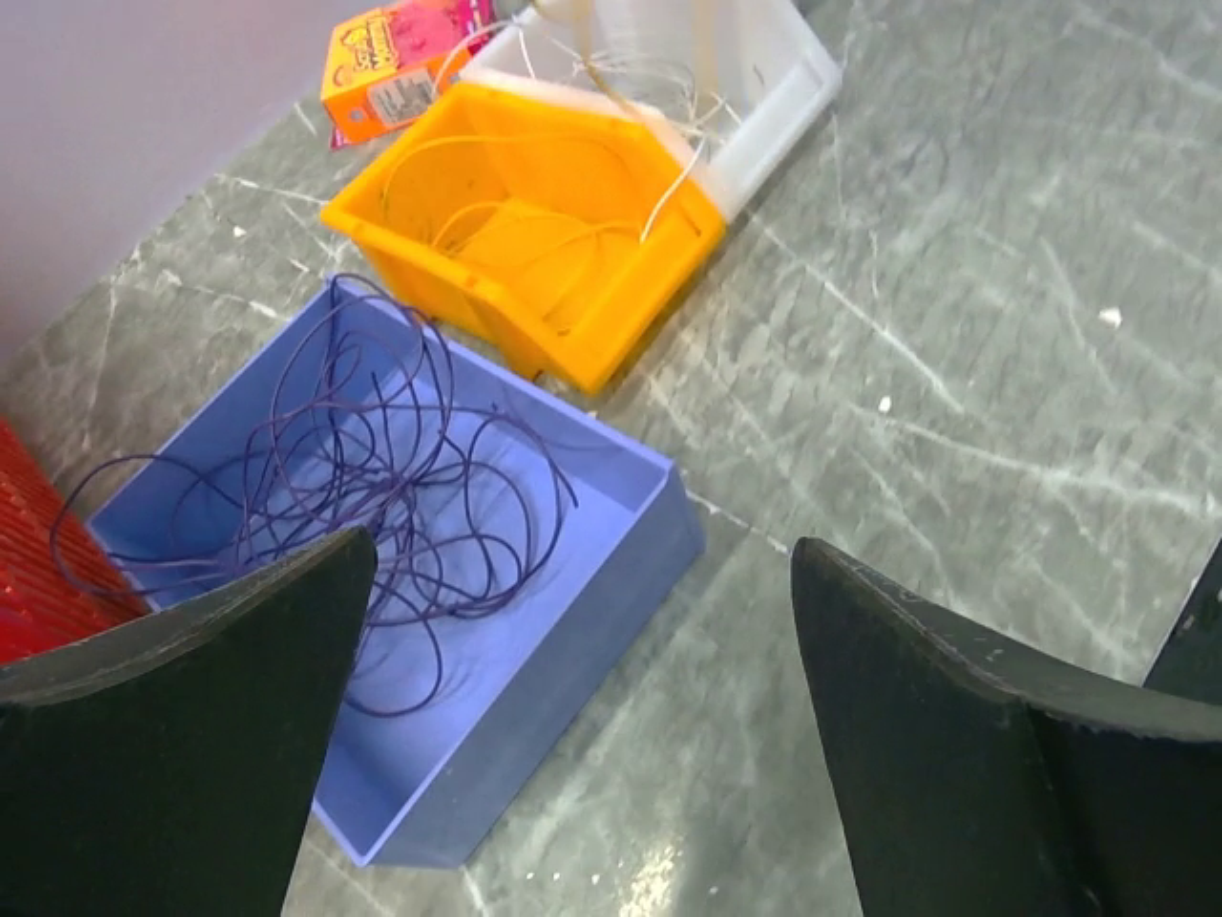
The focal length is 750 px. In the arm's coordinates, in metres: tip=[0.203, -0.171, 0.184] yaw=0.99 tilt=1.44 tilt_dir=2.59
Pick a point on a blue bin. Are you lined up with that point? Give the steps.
Blue bin: at (506, 707)
Going straight down, the gripper lands at: (713, 737)
Gap right in the image ~ -0.061 m
Gap up in the image ~ 0.000 m
Image right, in the arm's axes = (cos(yaw), sin(yaw)) = (cos(0.99), sin(0.99)) = (0.549, 0.836)
Image up, in the arm's axes = (-sin(yaw), cos(yaw)) = (-0.836, 0.549)
Move = gap right * image right + gap up * image up = -0.061 * (0.549, 0.836) + 0.000 * (-0.836, 0.549) = (-0.033, -0.051) m
Goal = tip + move = (0.203, -0.171) + (-0.033, -0.051) = (0.170, -0.222) m
Distance to move = sqrt((-0.033)**2 + (-0.051)**2) = 0.061 m
Lined up (within 0.02 m)? 0.061 >= 0.02, so no
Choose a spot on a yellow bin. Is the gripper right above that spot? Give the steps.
Yellow bin: at (503, 218)
Going straight down, the gripper lands at: (713, 737)
Gap right in the image ~ -0.113 m
Gap up in the image ~ 0.323 m
Image right, in the arm's axes = (cos(yaw), sin(yaw)) = (cos(0.99), sin(0.99)) = (0.549, 0.836)
Image up, in the arm's axes = (-sin(yaw), cos(yaw)) = (-0.836, 0.549)
Move = gap right * image right + gap up * image up = -0.113 * (0.549, 0.836) + 0.323 * (-0.836, 0.549) = (-0.332, 0.083) m
Goal = tip + move = (0.203, -0.171) + (-0.332, 0.083) = (-0.129, -0.088) m
Distance to move = sqrt((-0.332)**2 + 0.083**2) = 0.342 m
Lined up (within 0.02 m)? 0.342 >= 0.02, so no
